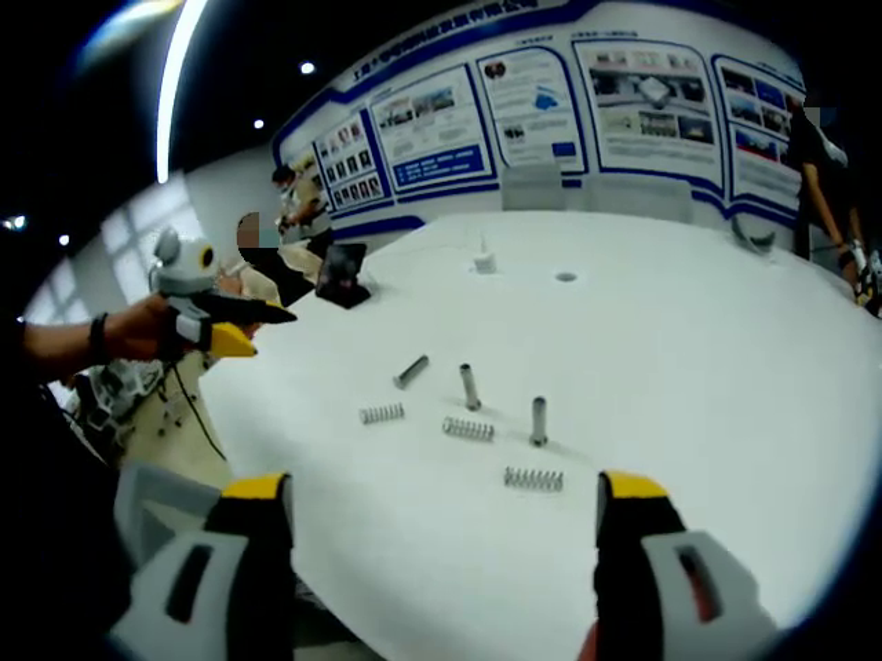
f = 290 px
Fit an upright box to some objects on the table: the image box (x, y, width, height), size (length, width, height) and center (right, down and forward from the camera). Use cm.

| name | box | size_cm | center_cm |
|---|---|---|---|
| metal bolt | [531, 397, 16, 49] | [1.4, 0.8, 5.6] | [8.6, 8.3, 23.4] |

